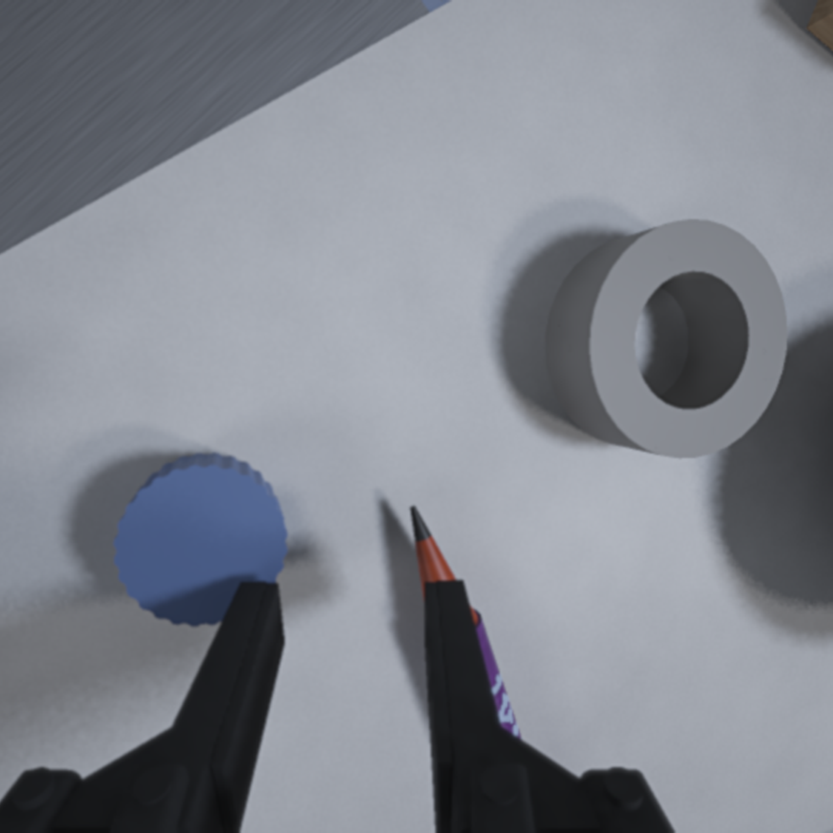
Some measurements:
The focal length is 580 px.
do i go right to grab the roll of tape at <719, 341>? Yes
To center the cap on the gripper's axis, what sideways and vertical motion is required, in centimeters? Left by 3 cm, then up by 1 cm
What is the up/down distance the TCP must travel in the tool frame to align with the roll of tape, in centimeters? Up by 4 cm
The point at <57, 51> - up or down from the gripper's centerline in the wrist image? Up
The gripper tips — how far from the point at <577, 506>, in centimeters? 7 cm
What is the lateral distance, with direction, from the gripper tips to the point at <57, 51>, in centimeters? Left by 6 cm
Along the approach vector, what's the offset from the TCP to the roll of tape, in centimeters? 5 cm
